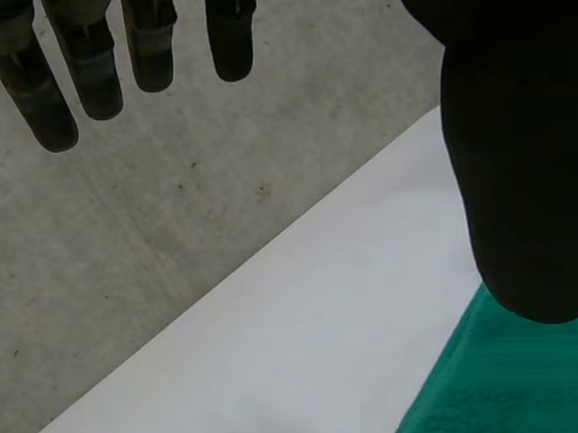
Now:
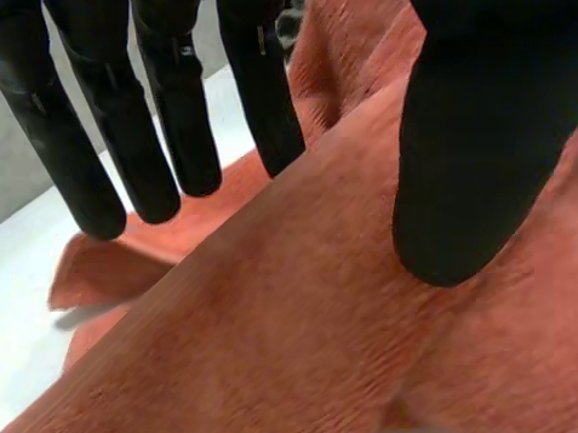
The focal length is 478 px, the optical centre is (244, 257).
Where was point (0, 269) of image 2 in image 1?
[224, 338]
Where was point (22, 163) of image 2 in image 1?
[234, 232]
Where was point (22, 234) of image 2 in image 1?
[238, 302]
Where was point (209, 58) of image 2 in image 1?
[401, 115]
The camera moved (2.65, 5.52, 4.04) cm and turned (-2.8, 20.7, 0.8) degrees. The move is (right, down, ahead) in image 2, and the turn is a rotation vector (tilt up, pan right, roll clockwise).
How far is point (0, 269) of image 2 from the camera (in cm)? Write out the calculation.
Same point in image 1: (224, 338)
Lens distortion: small
Corrected for the turn = (224, 338) rotated by (2.8, -20.7, -0.8) degrees = (42, 321)
Parallax in y = 321 − 269 = 52 px
Pixels from centre = 321 − 257 = 64 px
Depth = (focal length × move down − pixels from centre × move ahead) ÷ parallax = (478 × 5.52 − 64 × 4.04) ÷ 52 = (2638.56 − 258.56) ÷ 52 = 2380 ÷ 52 = 45.8 cm
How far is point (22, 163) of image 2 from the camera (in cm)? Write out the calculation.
Same point in image 1: (234, 232)
Lens distortion: small
Corrected for the turn = (234, 232) rotated by (2.8, -20.7, -0.8) degrees = (51, 207)
Parallax in y = 207 − 163 = 44 px
Pixels from centre = 207 − 257 = -50 px
Depth = (focal length × move down − pixels from centre × move ahead) ÷ parallax = (478 × 5.52 − (-50) × 4.04) ÷ 44 = (2638.56 − (-202)) ÷ 44 = 2840.56 ÷ 44 = 64.6 cm
